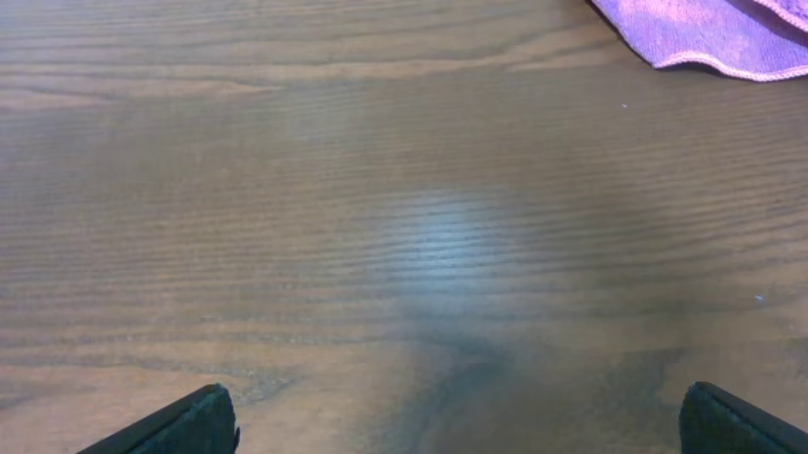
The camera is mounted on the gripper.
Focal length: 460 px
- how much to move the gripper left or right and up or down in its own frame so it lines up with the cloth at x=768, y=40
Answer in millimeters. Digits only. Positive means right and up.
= (186, 74)
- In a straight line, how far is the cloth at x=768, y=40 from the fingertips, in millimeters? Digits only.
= 302
